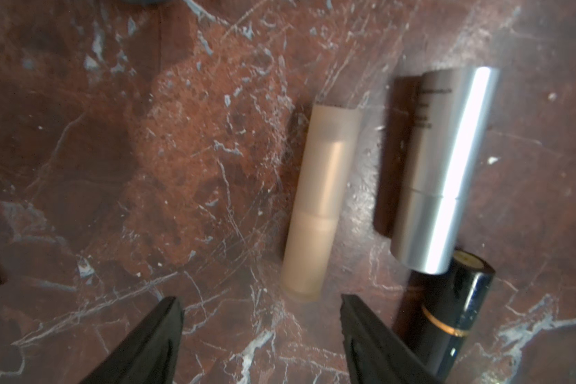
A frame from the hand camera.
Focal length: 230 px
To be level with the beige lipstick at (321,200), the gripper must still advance two centimetres.
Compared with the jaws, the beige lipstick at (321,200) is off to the right.
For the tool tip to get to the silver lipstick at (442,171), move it seven centimetres right, five centimetres up and two centimetres forward.
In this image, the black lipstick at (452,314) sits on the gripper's right.
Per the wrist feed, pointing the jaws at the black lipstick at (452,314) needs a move down.
